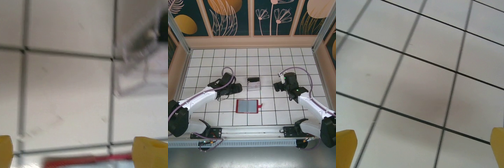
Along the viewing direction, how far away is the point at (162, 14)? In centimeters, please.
14.8 cm
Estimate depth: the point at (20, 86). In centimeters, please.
16.1 cm
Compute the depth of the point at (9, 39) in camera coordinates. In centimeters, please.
15.6 cm
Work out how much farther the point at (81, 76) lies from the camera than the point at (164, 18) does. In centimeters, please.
3.4 cm
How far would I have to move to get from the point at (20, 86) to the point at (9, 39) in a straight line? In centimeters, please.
4.6 cm
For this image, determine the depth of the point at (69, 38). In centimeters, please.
18.0 cm
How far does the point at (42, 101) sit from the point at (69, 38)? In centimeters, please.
7.2 cm
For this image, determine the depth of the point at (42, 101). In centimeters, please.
17.0 cm
